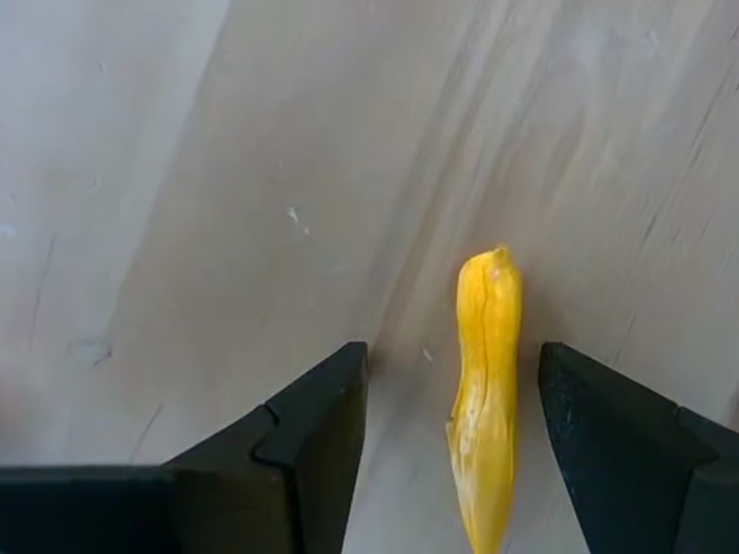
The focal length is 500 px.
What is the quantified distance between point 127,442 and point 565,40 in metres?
0.13

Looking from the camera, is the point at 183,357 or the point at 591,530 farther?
the point at 183,357

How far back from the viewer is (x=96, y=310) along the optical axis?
115 mm

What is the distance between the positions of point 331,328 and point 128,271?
0.150 ft

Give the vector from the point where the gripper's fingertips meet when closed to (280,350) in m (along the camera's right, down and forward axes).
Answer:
(-0.040, -0.004, 0.004)

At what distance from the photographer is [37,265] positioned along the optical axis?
0.377 ft

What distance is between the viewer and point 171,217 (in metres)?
0.11

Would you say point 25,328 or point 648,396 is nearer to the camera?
point 648,396

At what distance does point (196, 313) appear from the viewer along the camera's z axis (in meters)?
0.11

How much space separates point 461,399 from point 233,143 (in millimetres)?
71

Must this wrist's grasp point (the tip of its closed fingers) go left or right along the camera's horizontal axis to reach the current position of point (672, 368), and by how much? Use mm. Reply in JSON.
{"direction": "right", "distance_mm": 46}

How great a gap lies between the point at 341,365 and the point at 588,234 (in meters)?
0.06

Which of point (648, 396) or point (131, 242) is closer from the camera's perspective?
point (648, 396)

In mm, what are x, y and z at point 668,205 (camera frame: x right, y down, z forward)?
(64, -15, 100)

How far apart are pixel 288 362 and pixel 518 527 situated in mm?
65

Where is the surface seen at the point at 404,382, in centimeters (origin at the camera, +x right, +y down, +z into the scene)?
(0.8, 2.3, 11.0)

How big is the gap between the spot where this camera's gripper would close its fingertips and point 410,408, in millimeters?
15

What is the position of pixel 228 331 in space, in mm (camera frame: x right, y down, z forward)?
(-31, 12, 113)

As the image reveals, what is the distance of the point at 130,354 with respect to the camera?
0.12m

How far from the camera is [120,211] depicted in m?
0.11

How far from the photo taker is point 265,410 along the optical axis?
0.07m

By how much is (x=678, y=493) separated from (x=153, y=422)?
105 millimetres

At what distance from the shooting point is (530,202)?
0.10 metres

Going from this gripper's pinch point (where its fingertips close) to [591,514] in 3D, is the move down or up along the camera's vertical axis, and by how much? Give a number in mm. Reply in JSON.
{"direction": "down", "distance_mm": 20}

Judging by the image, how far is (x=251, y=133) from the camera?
0.11 meters
